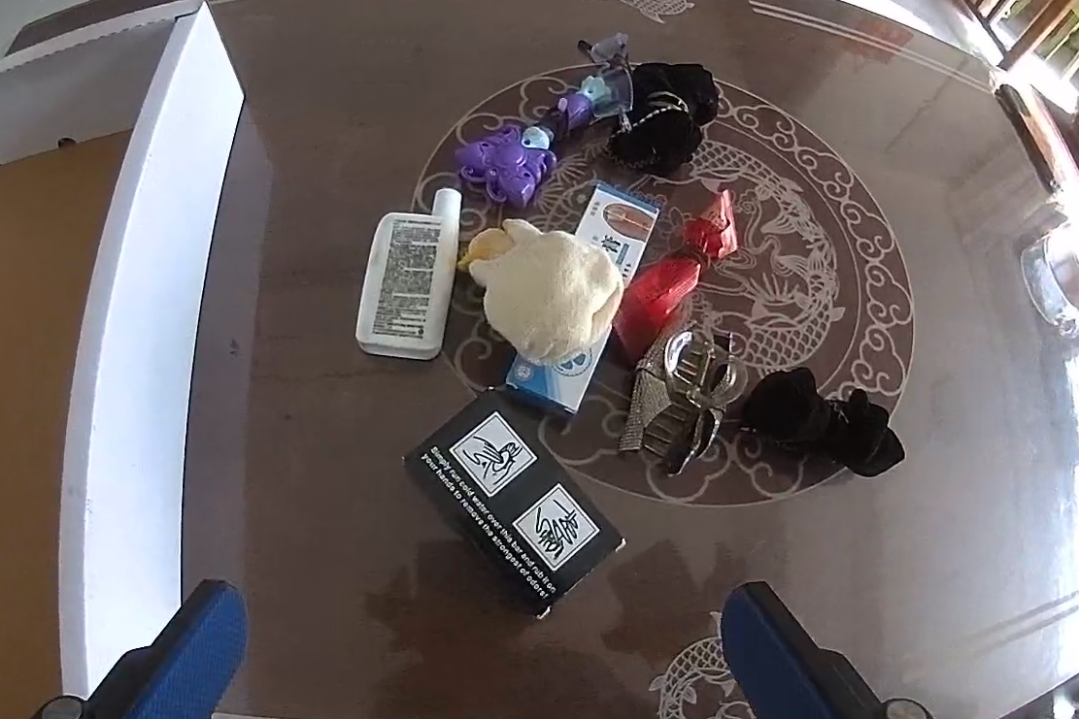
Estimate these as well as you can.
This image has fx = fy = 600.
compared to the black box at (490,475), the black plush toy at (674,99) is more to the right in this shot.
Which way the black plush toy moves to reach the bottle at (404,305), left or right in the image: left.
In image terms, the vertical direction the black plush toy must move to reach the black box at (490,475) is down.
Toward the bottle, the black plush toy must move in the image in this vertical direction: down.
